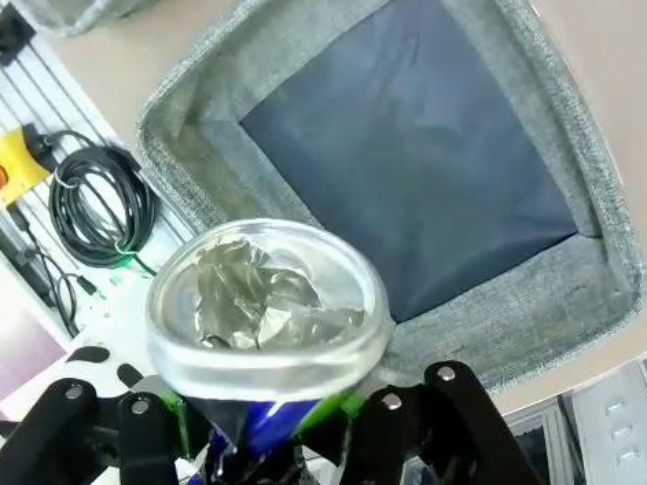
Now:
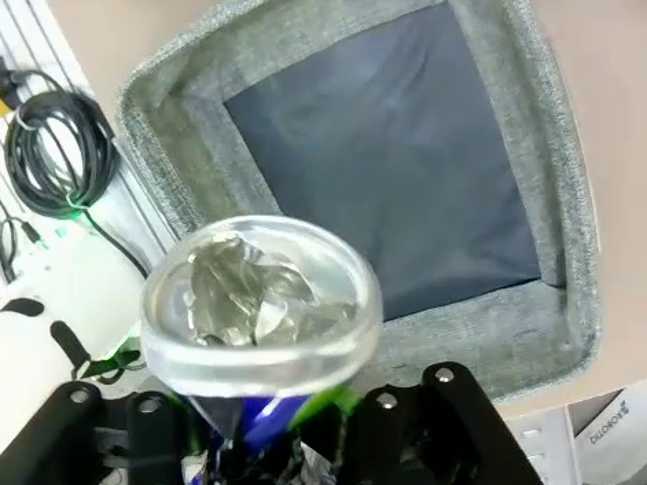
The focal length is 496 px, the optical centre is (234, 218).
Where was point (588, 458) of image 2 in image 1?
out of view
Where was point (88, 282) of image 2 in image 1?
hidden
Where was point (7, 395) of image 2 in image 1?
hidden
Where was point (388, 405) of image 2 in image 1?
on the gripper
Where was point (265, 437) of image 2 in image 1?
moved
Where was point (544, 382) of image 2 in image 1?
[606, 335]
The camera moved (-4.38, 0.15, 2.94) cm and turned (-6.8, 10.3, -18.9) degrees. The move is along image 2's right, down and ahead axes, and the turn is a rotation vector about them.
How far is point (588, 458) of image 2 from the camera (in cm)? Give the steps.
Same point in image 1: out of view, so can't triangulate
Depth ≈ 132.1 cm
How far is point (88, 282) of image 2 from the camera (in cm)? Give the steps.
Same point in image 1: hidden, so can't triangulate
Depth ≈ 53.7 cm
